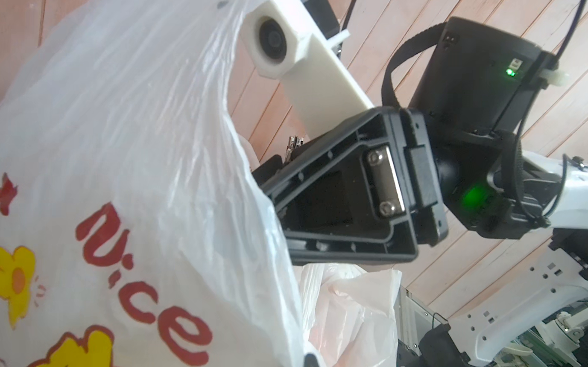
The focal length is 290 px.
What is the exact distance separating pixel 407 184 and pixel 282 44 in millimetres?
89

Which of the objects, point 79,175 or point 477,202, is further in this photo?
point 477,202

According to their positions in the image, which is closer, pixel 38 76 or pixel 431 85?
pixel 38 76

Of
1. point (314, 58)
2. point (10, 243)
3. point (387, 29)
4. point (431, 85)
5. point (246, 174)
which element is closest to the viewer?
point (246, 174)

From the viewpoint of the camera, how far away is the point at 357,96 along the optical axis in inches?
5.93

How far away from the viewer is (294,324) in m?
0.083

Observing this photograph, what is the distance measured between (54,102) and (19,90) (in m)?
0.018

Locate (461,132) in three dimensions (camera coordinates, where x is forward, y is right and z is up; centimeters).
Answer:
(18.7, 11.0, 3.0)

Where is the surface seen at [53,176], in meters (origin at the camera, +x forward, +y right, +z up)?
(0.112, -0.090, 0.002)

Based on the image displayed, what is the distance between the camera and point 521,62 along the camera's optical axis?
170 mm

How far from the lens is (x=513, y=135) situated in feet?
0.607

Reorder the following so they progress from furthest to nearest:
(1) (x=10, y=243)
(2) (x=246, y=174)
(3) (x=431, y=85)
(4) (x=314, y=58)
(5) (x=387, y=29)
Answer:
(5) (x=387, y=29) > (3) (x=431, y=85) > (4) (x=314, y=58) > (1) (x=10, y=243) > (2) (x=246, y=174)

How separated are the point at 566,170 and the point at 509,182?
96 mm

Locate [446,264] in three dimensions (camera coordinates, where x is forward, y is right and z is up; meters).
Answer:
(0.726, 0.401, -0.201)

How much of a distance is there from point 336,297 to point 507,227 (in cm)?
19.2

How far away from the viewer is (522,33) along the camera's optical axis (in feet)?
1.891

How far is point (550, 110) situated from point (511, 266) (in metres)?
0.350

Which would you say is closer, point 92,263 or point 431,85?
point 92,263

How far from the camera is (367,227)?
0.435ft

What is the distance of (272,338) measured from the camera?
84mm

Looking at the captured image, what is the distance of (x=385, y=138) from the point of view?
13.1cm

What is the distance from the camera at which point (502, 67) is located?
172 mm

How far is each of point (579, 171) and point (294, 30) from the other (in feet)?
0.916
